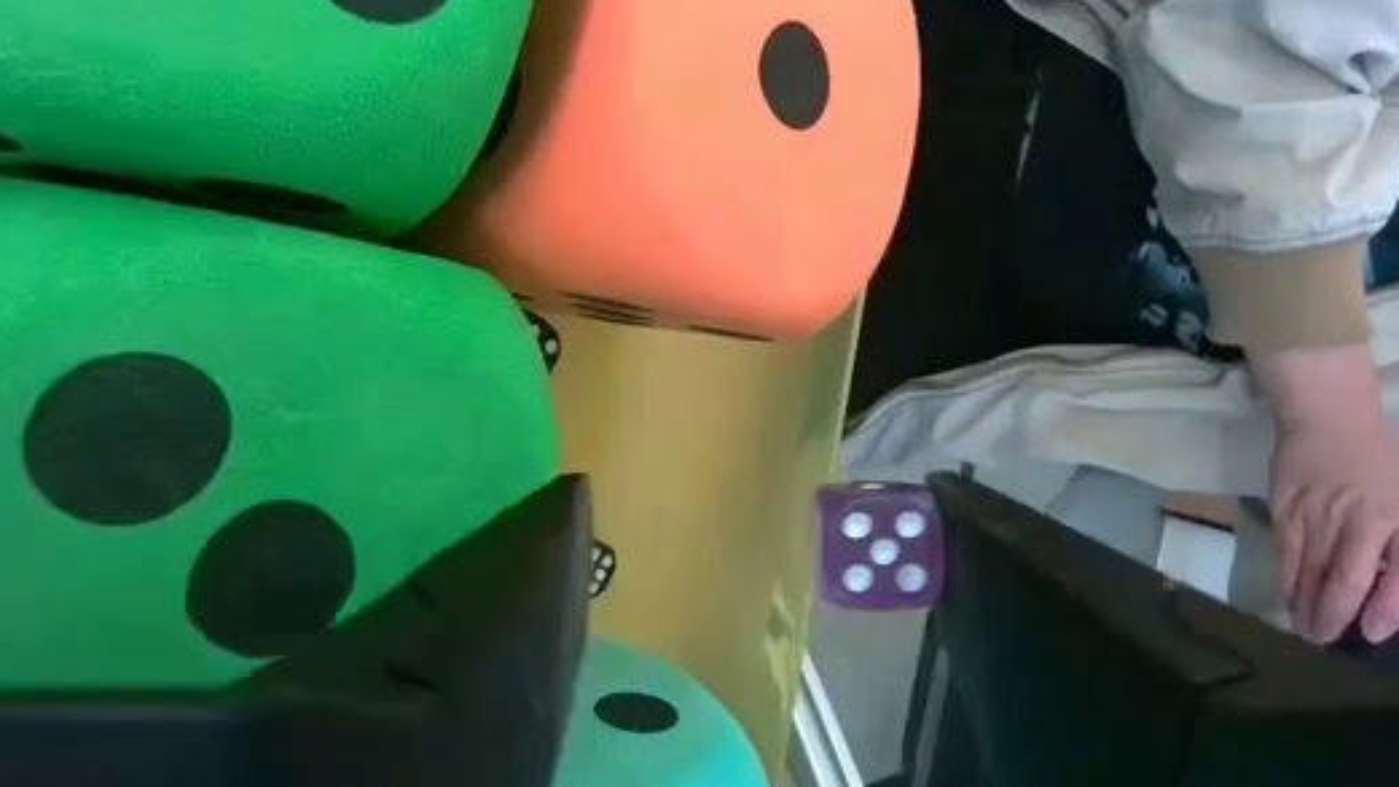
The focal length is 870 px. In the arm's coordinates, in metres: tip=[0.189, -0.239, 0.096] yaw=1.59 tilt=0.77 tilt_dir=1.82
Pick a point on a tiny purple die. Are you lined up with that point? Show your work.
Tiny purple die: pixel (884, 557)
Going straight down, the gripper lands at: (767, 504)
Gap right in the image ≈ 0.001 m
Gap up in the image ≈ -0.002 m
Image right, in the arm's axes = (cos(yaw), sin(yaw)) = (cos(1.59), sin(1.59)) = (-0.019, 1.000)
Image up, in the arm's axes = (-sin(yaw), cos(yaw)) = (-1.000, -0.019)
Move = gap right * image right + gap up * image up = 0.001 * (-0.019, 1.000) + (-0.002) * (-1.000, -0.019) = (0.002, 0.001) m
Goal = tip + move = (0.189, -0.239) + (0.002, 0.001) = (0.191, -0.238) m
Length of the move = sqrt(0.002^2 + 0.001^2) = 0.002 m
Lined up (within 0.02 m)? 0.002 < 0.02, so yes
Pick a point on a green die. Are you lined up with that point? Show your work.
Green die: pixel (216, 25)
Going straight down, the gripper lands at: (767, 504)
Gap right in the image ≈ -0.053 m
Gap up in the image ≈ 0.055 m
Image right, in the arm's axes = (cos(yaw), sin(yaw)) = (cos(1.59), sin(1.59)) = (-0.019, 1.000)
Image up, in the arm's axes = (-sin(yaw), cos(yaw)) = (-1.000, -0.019)
Move = gap right * image right + gap up * image up = -0.053 * (-0.019, 1.000) + 0.055 * (-1.000, -0.019) = (-0.054, -0.054) m
Goal = tip + move = (0.189, -0.239) + (-0.054, -0.054) = (0.135, -0.293) m
Length of the move = sqrt((-0.054)^2 + (-0.054)^2) = 0.076 m
Lined up (within 0.02 m)? 0.076 >= 0.02, so no
